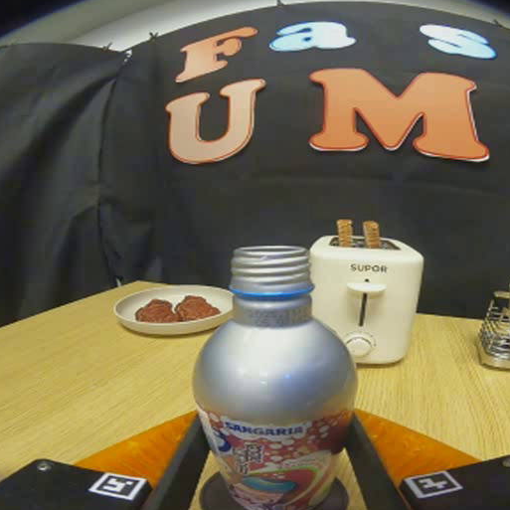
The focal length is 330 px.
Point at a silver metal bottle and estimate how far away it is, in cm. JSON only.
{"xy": [274, 372], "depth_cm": 10.4}
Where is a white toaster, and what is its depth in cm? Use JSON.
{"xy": [367, 279], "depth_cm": 35.2}
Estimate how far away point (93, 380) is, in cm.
36.4
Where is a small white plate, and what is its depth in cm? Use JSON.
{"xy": [173, 294], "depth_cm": 67.4}
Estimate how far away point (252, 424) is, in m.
0.105
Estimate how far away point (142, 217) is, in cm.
90.7
